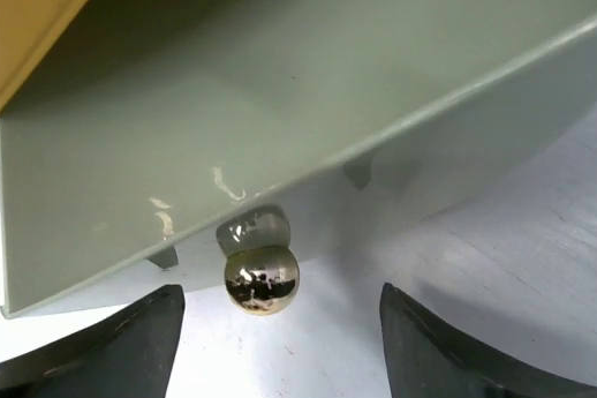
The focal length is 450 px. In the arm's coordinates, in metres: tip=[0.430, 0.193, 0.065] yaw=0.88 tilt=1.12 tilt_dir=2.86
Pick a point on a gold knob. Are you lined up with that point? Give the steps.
Gold knob: pixel (262, 278)
Where the gripper would land if lowered straight down: (280, 297)
Offset right in the image ≈ 0.008 m, after correcting for the viewing angle (in raw pixels, the point is left of the landing spot)
Offset up in the image ≈ 0.006 m
Image right, in the arm's axes = (cos(yaw), sin(yaw)) = (cos(0.88), sin(0.88)) = (0.637, 0.771)
Image up, in the arm's axes = (-sin(yaw), cos(yaw)) = (-0.771, 0.637)
Move = offset right · image right + offset up · image up = 0.008 · (0.637, 0.771) + 0.006 · (-0.771, 0.637) = (0.000, 0.010) m
New position = tip + move = (0.430, 0.193) + (0.000, 0.010) = (0.430, 0.203) m
Distance to move = √(0.000² + 0.010²) = 0.010 m
Lined up (within 0.02 m)? 0.010 < 0.02, so yes
